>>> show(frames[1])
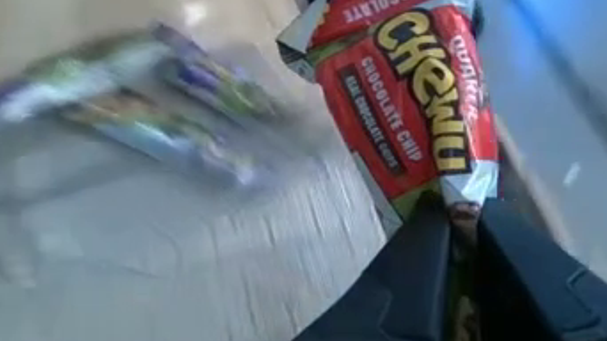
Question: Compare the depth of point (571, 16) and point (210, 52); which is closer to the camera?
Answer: point (210, 52)

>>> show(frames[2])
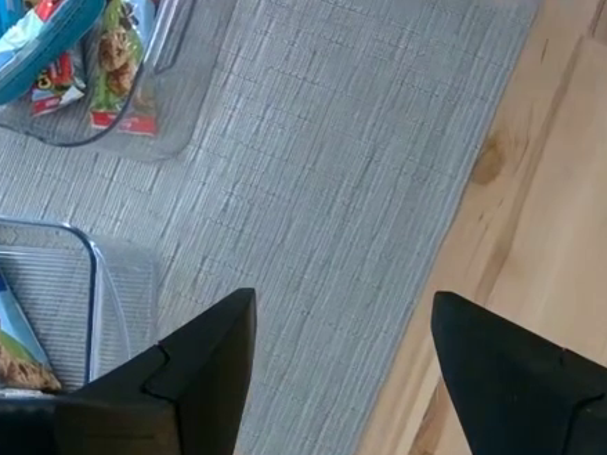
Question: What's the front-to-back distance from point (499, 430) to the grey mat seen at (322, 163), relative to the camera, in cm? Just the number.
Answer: 22.4

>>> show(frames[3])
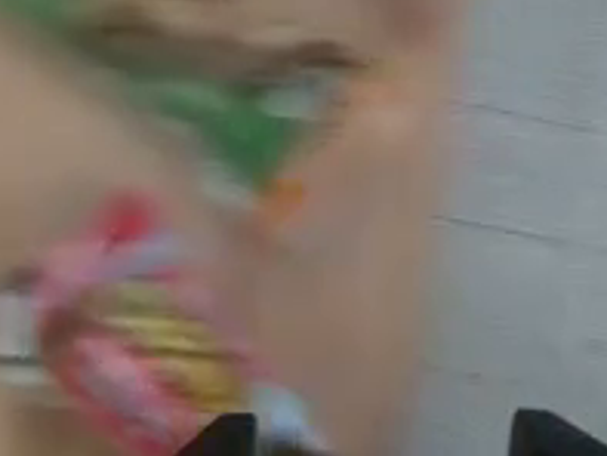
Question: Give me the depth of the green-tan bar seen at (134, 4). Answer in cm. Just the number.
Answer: 19.1

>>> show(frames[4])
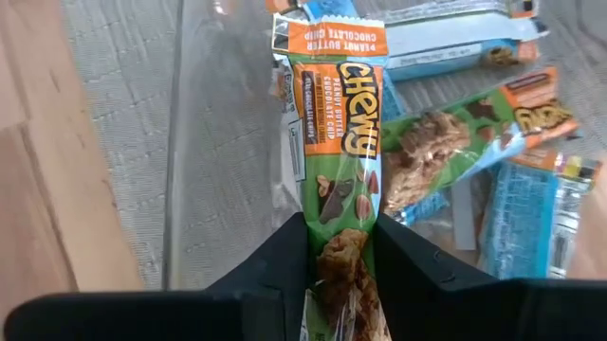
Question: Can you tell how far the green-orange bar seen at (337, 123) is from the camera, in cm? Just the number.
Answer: 9.1

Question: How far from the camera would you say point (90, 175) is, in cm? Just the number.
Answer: 16.4

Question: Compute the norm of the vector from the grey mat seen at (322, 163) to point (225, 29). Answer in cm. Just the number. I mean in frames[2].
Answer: 11.4

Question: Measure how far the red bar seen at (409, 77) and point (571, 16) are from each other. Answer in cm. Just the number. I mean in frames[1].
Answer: 253.6

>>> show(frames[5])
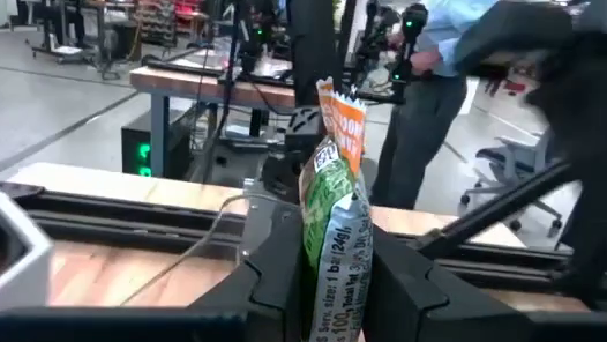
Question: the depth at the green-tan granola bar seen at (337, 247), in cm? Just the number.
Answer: 7.8

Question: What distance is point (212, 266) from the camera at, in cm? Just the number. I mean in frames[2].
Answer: 30.3

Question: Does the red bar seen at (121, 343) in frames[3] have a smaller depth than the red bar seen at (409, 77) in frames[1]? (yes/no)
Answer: No

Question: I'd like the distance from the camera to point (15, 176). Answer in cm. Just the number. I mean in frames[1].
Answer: 33.8

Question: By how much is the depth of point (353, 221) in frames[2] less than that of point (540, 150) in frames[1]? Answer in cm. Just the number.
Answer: 144.7

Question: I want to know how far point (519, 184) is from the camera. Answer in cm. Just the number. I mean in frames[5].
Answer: 42.5

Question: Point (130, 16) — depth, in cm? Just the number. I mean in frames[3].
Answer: 19.1

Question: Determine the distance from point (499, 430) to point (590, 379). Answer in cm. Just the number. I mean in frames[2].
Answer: 2.0

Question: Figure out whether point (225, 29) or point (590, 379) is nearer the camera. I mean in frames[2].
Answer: point (590, 379)

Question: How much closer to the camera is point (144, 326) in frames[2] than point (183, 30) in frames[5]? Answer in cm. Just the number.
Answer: 487.0

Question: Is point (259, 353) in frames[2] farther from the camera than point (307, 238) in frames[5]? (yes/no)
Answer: Yes

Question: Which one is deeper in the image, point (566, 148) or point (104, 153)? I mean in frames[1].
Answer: point (566, 148)

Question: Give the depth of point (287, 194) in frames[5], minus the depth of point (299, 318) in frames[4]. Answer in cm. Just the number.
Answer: 31.5

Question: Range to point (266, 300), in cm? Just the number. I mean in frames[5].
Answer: 6.1

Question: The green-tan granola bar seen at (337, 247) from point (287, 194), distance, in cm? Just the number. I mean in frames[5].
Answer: 32.1

